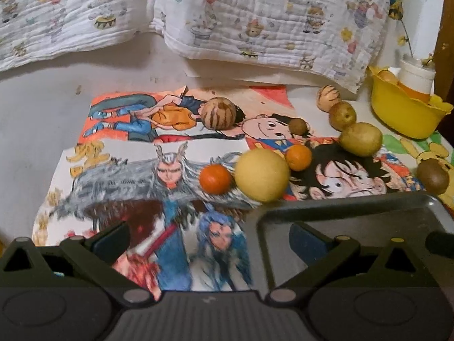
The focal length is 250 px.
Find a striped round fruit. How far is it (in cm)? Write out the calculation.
Location: (218, 113)
Edge pixels: (199, 113), (236, 113)
Span in the image = 236 - 199 = 37 px
Actual span: about 5.6 cm
Depth = focal length * actual span / span in the image = 250 * 5.6 / 37 = 37.8 cm
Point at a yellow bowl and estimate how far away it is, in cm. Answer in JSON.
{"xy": [406, 111], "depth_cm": 36.5}
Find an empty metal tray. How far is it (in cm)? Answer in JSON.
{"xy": [359, 207], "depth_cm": 25.1}
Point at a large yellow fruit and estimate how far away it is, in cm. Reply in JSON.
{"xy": [262, 176], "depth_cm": 24.3}
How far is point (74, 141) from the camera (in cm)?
47.4
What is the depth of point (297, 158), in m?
0.30
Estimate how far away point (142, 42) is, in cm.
38.5
